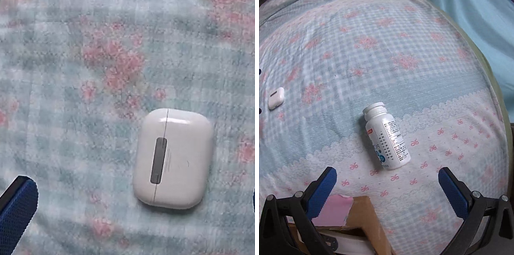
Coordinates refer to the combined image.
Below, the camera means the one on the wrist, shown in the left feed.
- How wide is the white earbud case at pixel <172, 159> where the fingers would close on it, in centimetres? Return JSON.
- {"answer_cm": 4.7}
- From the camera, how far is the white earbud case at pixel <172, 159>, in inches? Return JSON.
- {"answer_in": 6.1}
